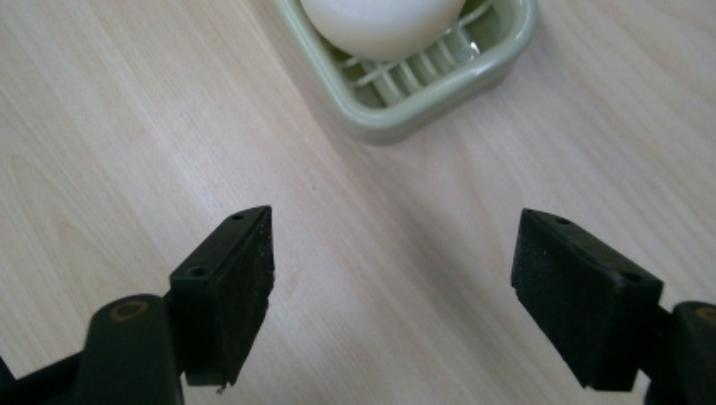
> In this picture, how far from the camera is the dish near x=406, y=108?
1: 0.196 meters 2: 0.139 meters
2
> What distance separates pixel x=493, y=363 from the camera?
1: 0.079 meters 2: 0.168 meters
2
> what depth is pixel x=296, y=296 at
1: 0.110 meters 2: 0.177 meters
2
